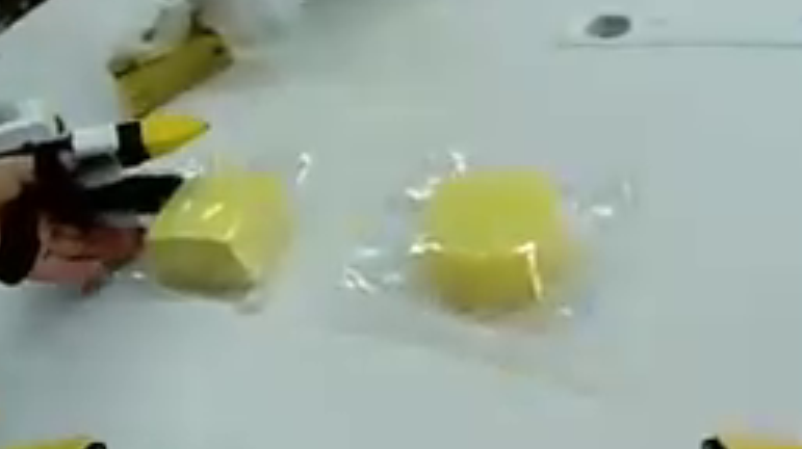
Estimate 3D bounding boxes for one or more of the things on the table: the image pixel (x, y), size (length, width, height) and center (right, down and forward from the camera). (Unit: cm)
1. yellow sponge in plastic: [491, 238]; [7.7, 6.3, 3.9]; [5.4, 1.3, 35.7] cm

